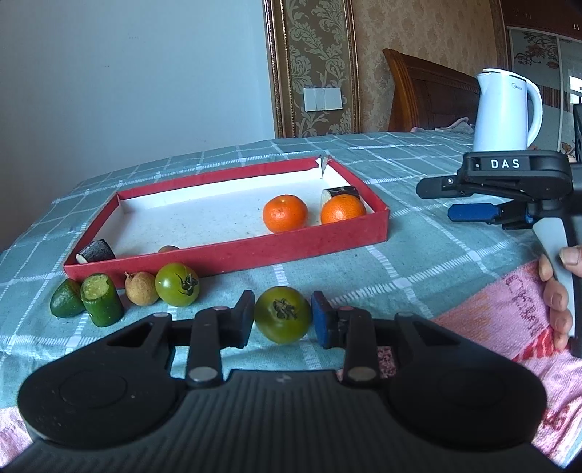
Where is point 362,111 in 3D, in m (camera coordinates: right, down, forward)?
(0.363, -0.541, 1.110)

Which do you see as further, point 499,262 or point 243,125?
point 243,125

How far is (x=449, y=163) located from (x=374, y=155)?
0.165 meters

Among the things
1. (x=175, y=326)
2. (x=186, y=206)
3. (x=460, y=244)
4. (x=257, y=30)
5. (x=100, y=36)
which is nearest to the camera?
(x=175, y=326)

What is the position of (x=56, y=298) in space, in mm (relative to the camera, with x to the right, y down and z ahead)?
(-195, 59, 168)

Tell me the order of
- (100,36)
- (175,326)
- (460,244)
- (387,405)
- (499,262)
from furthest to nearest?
(100,36) → (460,244) → (499,262) → (175,326) → (387,405)

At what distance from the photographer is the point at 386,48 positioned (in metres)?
1.035

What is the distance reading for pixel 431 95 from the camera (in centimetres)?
115.4

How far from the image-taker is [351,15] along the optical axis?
83.0 centimetres

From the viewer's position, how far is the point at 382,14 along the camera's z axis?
944 millimetres

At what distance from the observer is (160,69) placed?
0.697m

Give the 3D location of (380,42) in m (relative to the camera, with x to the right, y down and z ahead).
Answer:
(0.466, -0.898, 1.005)

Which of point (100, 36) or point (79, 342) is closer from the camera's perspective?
point (79, 342)

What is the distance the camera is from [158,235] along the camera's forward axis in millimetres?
290

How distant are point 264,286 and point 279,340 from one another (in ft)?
0.259

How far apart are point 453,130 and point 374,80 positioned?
551 millimetres

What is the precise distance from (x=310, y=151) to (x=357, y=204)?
34.7cm

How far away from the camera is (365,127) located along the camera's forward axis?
1.154 metres

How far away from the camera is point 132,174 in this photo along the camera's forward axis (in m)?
0.568

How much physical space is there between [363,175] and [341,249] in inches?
8.63

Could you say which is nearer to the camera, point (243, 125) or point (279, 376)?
point (279, 376)

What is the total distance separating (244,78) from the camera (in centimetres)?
83.1
